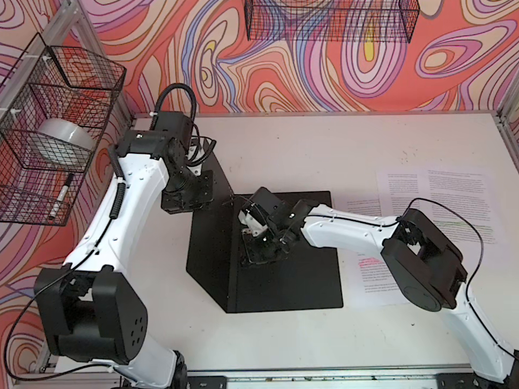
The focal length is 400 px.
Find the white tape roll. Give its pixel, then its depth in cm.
(68, 131), 75.2 cm
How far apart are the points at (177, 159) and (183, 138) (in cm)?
8.1
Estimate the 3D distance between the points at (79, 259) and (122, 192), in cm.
9.7
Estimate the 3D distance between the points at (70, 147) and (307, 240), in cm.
45.9
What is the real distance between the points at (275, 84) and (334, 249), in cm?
64.9
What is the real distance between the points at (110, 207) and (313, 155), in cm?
71.2
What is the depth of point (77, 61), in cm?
96.5
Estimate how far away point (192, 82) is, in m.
1.192
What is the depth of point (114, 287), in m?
0.421
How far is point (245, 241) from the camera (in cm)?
83.4
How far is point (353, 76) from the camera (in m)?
1.190
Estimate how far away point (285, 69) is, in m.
1.165
